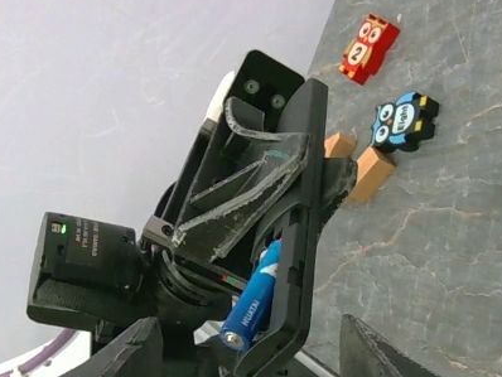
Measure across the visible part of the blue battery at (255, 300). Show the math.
Actual size ≈ 3.1 cm
Endpoints: (230, 346), (277, 264)
Apparent size = √((277 - 230)² + (346 - 264)²) = 95 px
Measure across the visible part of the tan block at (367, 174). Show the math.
Actual size ≈ 5.6 cm
Endpoints: (348, 198), (383, 155)
Apparent size = √((383 - 348)² + (198 - 155)²) = 55 px
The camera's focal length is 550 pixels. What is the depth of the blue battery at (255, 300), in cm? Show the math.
Distance from the camera = focal length × actual size / apparent size = 550 × 3.1 / 95 = 17.9 cm
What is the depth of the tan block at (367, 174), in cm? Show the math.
Distance from the camera = focal length × actual size / apparent size = 550 × 5.6 / 55 = 56.0 cm
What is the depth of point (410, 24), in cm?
57.5
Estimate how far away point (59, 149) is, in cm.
66.1
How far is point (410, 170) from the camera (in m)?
0.52
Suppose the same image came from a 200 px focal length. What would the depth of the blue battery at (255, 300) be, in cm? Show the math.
Distance from the camera = focal length × actual size / apparent size = 200 × 3.1 / 95 = 6.5 cm
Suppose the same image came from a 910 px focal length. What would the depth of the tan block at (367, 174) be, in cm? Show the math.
Distance from the camera = focal length × actual size / apparent size = 910 × 5.6 / 55 = 92.7 cm
